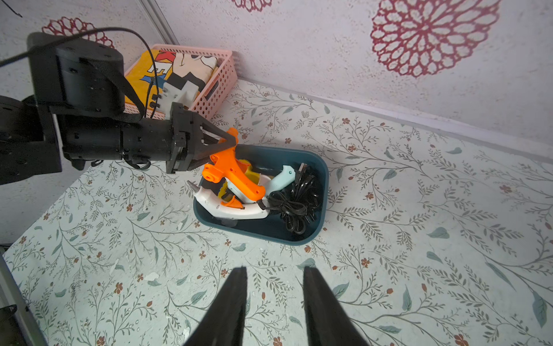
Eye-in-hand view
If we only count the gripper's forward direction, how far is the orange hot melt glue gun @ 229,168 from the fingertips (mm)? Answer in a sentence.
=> Counting only the direction the gripper points, the orange hot melt glue gun @ 229,168 is ahead of the jaw tips by 226mm.
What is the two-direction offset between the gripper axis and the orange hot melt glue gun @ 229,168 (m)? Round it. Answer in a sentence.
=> The sideways and vertical offset from the gripper's axis to the orange hot melt glue gun @ 229,168 is 0.08m to the left and 0.06m down.
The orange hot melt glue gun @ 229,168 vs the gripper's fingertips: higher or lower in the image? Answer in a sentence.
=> In the image, the orange hot melt glue gun @ 229,168 appears higher than the gripper's fingertips.
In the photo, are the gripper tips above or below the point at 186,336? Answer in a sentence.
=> In the photo, the gripper tips are above the point at 186,336.
